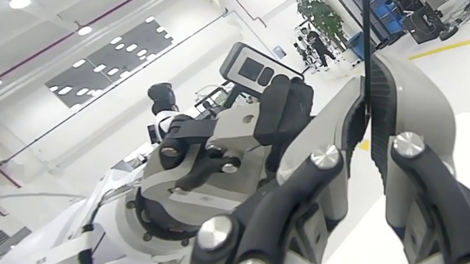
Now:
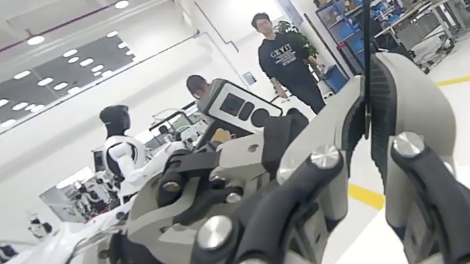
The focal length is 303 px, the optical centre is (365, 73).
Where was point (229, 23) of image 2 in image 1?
[255, 0]
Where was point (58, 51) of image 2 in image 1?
[105, 39]
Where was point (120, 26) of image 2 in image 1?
[155, 11]
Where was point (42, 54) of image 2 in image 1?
[93, 43]
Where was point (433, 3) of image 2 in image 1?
out of view
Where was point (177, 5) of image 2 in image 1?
out of view
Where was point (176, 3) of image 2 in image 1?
out of view
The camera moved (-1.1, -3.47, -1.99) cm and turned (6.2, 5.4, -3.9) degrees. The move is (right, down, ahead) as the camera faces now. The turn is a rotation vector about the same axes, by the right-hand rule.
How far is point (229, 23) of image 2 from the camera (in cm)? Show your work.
Match in image 1: (255, 0)
Lens distortion: small
Without the rotation = (255, 0) rotated by (-6.2, -5.4, 3.9) degrees = (229, 23)
Disparity in x = 229 - 229 = 0 px, too small to triangulate
Estimated depth ≈ 764.1 cm
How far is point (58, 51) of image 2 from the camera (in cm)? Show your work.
Match in image 1: (105, 39)
Lens distortion: small
Without the rotation = (105, 39) rotated by (-6.2, -5.4, 3.9) degrees = (56, 50)
Disparity in x = 56 - 58 = -2 px, too small to triangulate
Estimated depth ≈ 634.4 cm
